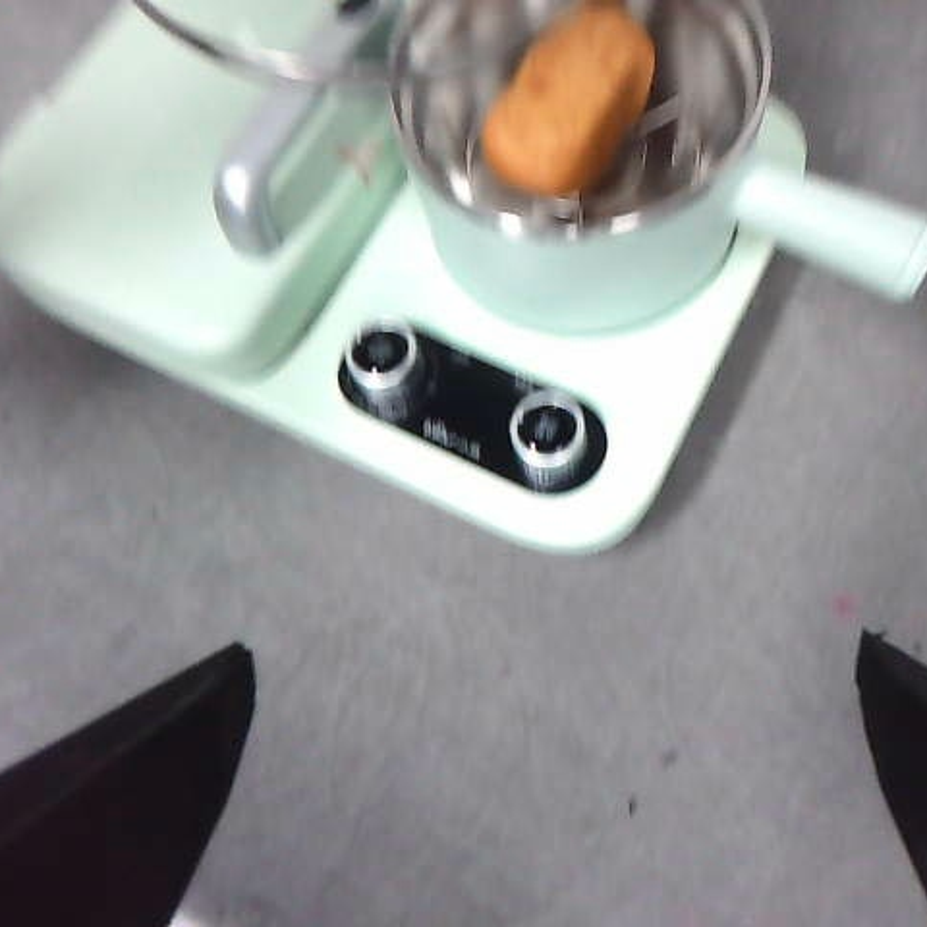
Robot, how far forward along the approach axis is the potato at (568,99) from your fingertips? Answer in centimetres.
About 27.7 centimetres, forward only.

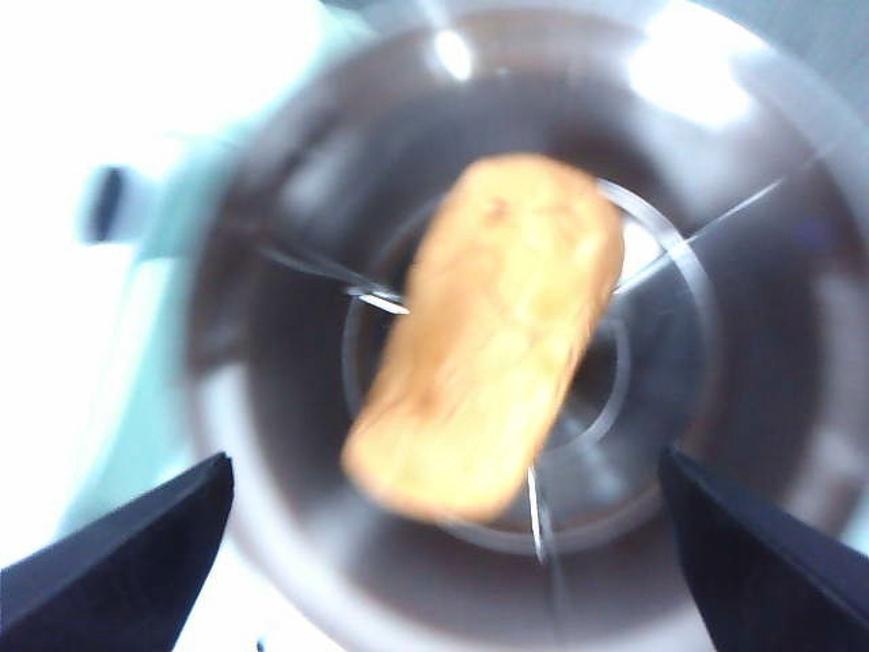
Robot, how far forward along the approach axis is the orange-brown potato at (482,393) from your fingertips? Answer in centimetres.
About 1.5 centimetres, forward only.

